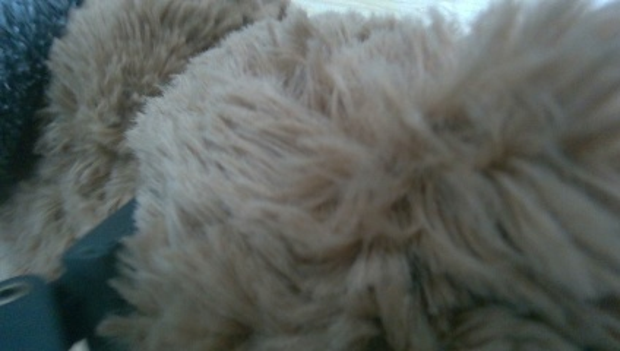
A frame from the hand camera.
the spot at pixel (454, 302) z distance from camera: 56 millimetres.
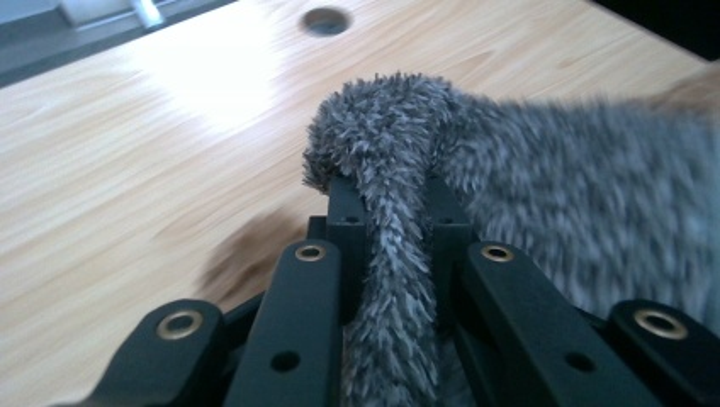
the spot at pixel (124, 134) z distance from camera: 286 millimetres.
